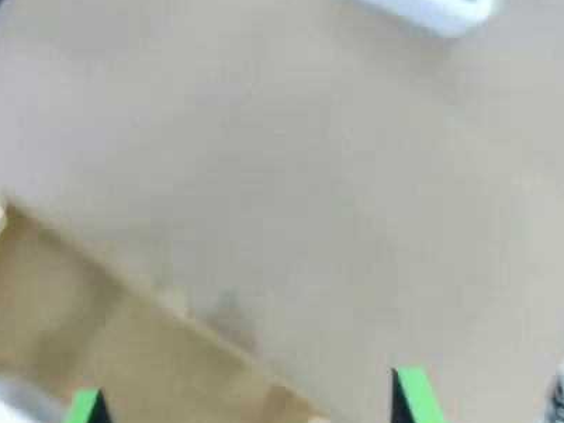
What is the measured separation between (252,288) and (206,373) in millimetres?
72

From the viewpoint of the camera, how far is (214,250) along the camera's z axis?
373 millimetres

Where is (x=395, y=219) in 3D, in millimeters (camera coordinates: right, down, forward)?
(92, 6, 404)

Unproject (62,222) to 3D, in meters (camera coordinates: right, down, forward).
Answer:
(-0.161, 0.007, 0.352)

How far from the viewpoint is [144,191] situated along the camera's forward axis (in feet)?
1.202

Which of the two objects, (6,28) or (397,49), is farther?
(397,49)

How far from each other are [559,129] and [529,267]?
0.140 m

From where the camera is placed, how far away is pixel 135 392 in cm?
34.9

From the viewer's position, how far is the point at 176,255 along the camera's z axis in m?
0.367

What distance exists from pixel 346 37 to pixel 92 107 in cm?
21.2

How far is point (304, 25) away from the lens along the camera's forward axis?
401 mm

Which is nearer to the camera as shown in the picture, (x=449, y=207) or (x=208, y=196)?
(x=208, y=196)

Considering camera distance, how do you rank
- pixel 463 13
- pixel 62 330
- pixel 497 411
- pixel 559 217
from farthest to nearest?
pixel 559 217 > pixel 497 411 > pixel 463 13 > pixel 62 330

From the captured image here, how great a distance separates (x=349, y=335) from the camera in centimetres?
38.9

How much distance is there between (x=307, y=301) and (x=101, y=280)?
15.4 cm

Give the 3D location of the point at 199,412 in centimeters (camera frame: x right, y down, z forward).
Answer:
(-6.1, 15.0, 35.7)

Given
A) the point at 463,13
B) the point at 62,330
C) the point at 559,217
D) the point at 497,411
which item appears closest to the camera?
the point at 62,330

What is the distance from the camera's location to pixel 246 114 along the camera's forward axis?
0.386m

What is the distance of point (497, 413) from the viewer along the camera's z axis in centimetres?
41.1

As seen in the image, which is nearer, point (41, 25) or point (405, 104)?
point (41, 25)

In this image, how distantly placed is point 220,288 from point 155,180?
0.093 meters

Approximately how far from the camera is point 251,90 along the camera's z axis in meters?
0.388

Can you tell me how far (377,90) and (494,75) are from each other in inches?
4.89
